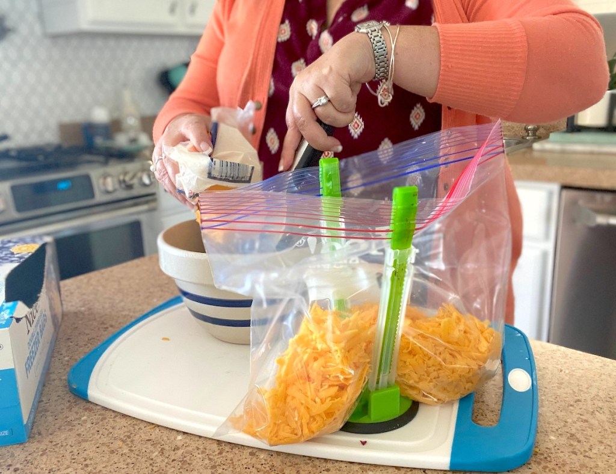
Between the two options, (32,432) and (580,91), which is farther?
(580,91)

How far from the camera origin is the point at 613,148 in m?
1.59

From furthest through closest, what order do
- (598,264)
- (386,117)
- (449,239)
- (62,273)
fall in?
(62,273) > (598,264) > (386,117) > (449,239)

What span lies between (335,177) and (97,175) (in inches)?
66.6

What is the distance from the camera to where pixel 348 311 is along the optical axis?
45 centimetres

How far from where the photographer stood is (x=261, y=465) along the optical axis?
0.44 m

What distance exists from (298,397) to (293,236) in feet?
0.43

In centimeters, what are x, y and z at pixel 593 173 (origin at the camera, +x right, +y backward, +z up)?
(73, -137, 16)

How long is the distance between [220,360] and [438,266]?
0.26m

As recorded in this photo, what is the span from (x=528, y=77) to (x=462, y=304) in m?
0.26

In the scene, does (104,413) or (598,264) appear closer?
(104,413)

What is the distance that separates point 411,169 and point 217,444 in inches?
12.4

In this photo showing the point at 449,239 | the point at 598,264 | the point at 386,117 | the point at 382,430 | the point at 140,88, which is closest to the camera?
the point at 382,430

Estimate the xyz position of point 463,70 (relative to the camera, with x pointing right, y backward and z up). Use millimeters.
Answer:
(162, -557, 173)

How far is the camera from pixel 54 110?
7.66 ft

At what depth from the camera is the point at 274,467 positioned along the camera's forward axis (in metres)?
0.44

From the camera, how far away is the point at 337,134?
77 cm

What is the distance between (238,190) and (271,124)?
0.34 m

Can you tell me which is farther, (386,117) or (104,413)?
(386,117)

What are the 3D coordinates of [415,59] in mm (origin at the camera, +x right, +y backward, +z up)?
(111, -552, 183)

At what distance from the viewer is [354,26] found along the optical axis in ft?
2.44

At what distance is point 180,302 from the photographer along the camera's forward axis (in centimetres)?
75

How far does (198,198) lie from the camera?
521 mm
